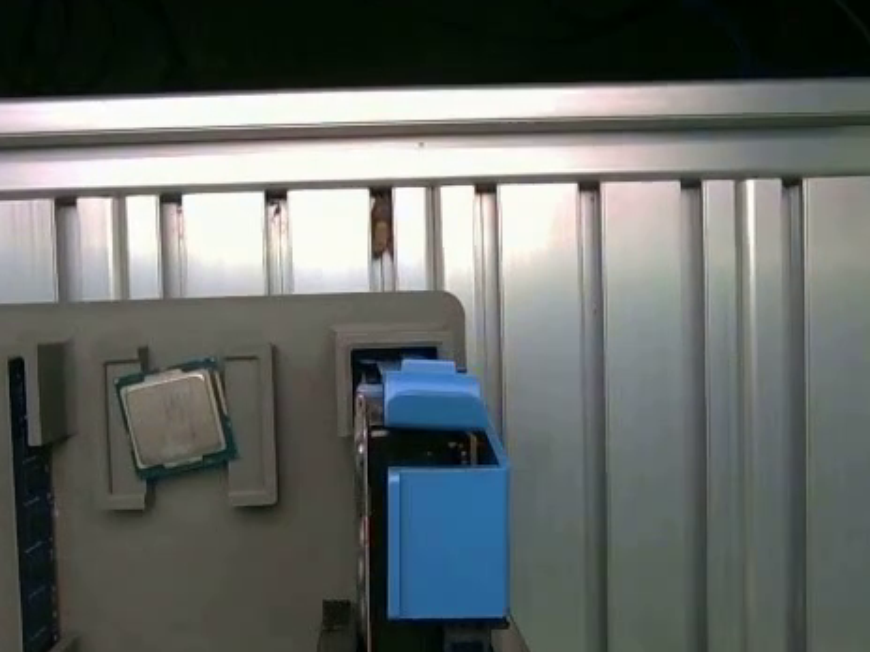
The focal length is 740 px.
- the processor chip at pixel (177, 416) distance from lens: 26 cm.
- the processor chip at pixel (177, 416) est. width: 4 cm.
